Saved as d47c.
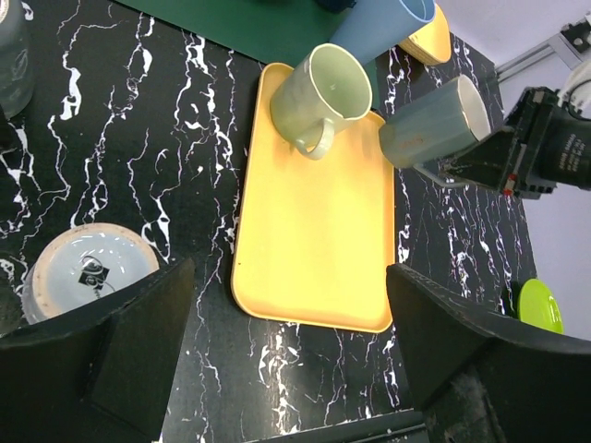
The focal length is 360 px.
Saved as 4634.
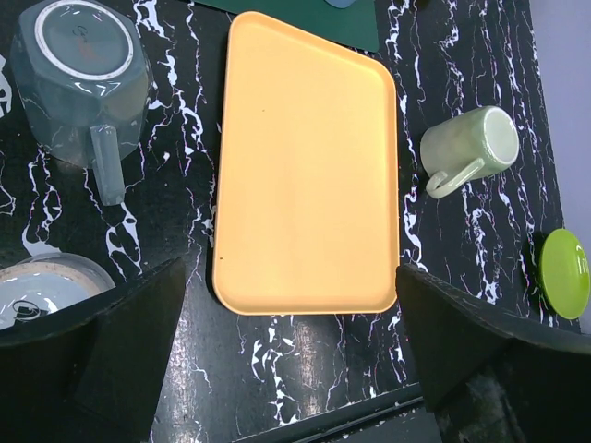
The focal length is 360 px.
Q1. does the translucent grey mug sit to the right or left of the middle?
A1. left

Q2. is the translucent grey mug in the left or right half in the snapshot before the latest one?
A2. right

